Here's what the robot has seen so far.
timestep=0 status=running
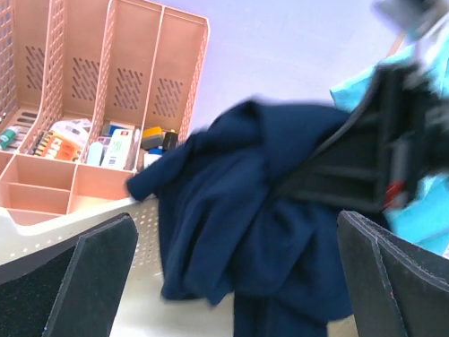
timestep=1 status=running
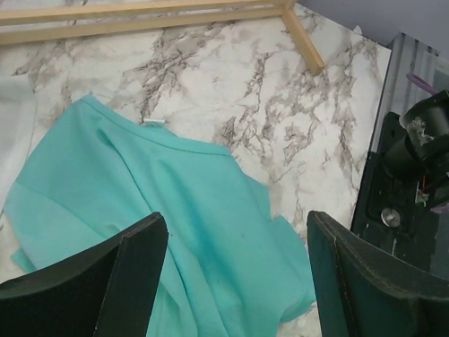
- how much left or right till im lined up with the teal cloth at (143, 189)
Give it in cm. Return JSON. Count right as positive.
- {"right_cm": -10.8}
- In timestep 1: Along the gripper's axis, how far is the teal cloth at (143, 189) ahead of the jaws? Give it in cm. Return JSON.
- {"answer_cm": 14.5}
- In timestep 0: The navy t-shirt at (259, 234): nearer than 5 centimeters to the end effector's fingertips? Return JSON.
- {"answer": false}
